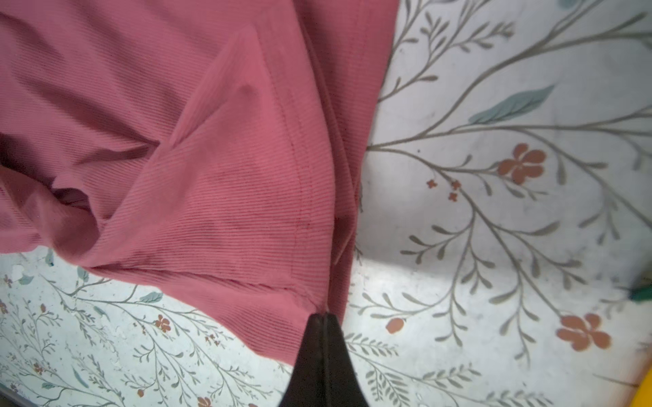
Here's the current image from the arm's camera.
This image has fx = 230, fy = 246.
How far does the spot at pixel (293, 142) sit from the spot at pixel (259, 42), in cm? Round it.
4 centimeters.

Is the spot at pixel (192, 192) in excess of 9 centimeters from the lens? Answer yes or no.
Yes.

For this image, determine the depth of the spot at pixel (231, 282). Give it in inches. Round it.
5 inches.

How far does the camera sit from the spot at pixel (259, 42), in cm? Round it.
10 centimeters.

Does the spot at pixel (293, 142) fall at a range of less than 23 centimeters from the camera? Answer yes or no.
Yes.

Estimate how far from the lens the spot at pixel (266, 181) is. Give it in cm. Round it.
12 centimeters.

